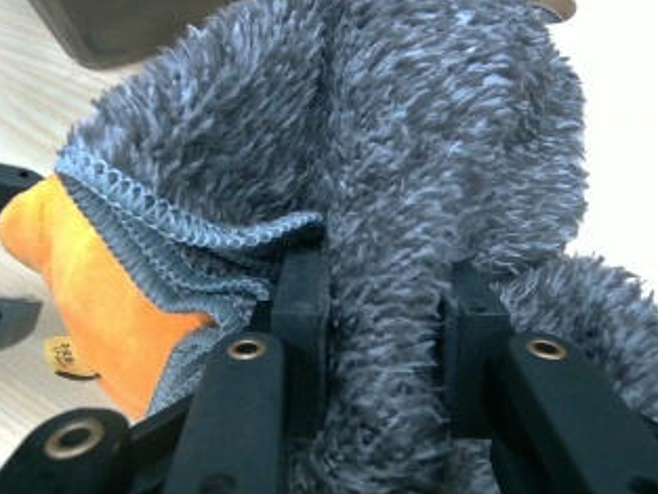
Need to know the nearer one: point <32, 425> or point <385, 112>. Point <385, 112> is closer.
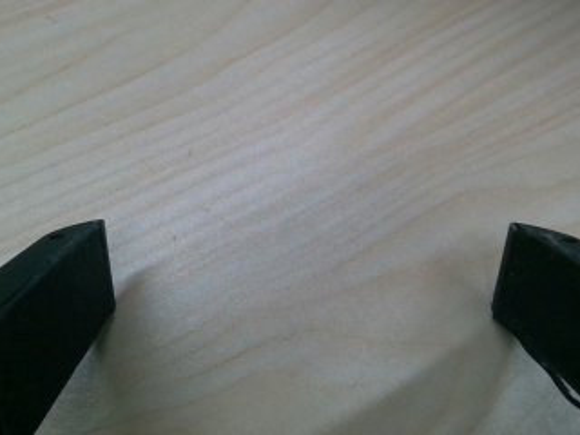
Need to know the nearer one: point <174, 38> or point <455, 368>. Point <455, 368> is closer.
